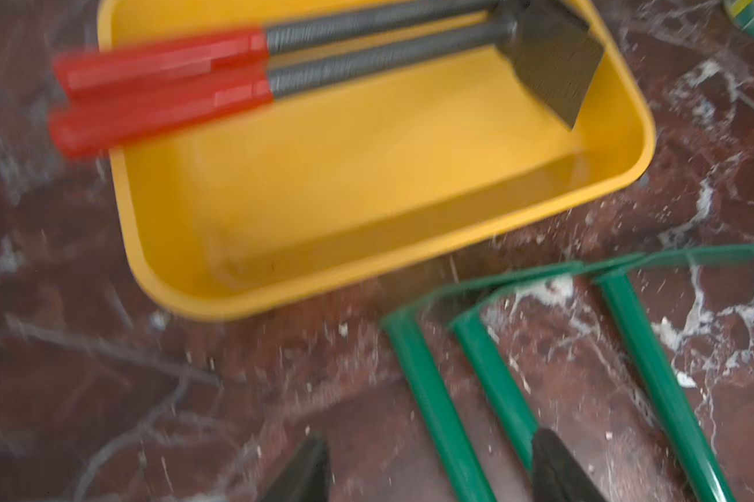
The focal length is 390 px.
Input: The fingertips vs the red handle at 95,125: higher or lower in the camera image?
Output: Lower.
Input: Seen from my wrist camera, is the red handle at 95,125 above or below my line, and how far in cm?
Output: 4.2 centimetres up.
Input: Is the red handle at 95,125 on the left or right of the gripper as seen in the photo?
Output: Left.
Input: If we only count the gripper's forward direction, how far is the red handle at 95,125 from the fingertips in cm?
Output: 14.3 centimetres.
